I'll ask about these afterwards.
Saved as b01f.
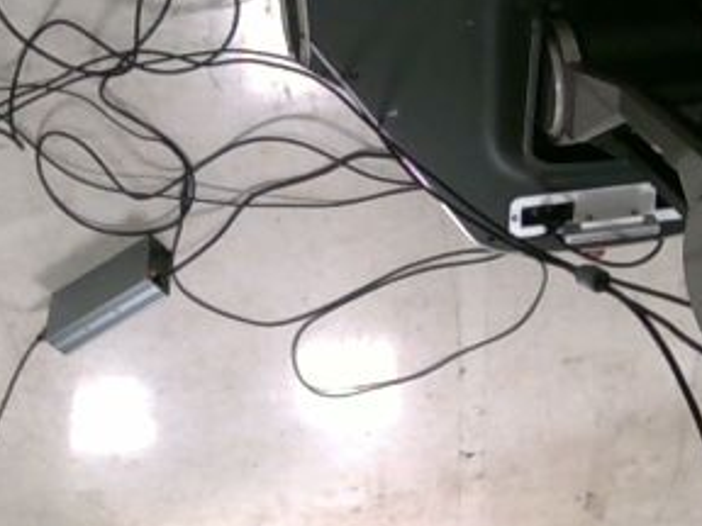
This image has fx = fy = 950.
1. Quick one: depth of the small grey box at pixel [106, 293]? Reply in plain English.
The depth is 1.40 m.
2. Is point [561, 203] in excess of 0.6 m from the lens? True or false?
true
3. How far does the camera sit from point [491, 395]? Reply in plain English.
Somewhere near 1.78 m.
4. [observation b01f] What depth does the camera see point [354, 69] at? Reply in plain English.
Maybe 0.93 m.
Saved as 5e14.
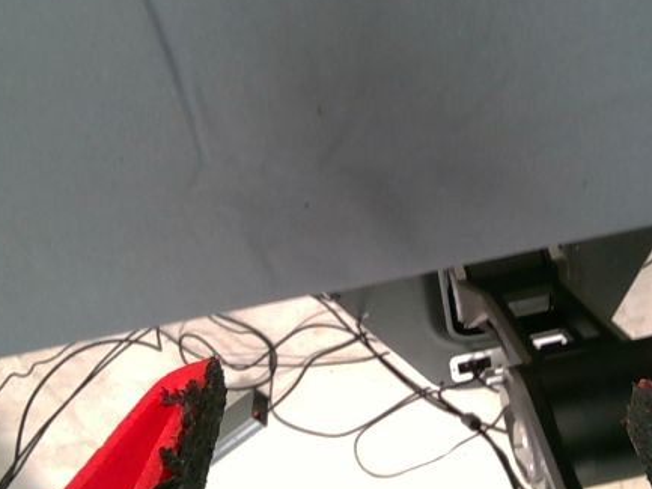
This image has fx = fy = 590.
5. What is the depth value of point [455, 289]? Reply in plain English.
It's roughly 0.89 m from the lens.
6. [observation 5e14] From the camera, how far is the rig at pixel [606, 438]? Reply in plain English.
Roughly 0.49 m.
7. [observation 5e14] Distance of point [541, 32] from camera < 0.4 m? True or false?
true
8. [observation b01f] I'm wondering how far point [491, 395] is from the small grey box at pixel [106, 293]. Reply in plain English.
Just about 0.76 m.
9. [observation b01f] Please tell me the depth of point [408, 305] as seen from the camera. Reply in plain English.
It's roughly 1.60 m from the lens.
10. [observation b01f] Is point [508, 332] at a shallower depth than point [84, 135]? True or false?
false
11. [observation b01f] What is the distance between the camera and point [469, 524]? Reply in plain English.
2.08 m.
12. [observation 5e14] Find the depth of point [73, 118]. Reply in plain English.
I'd say 0.22 m.
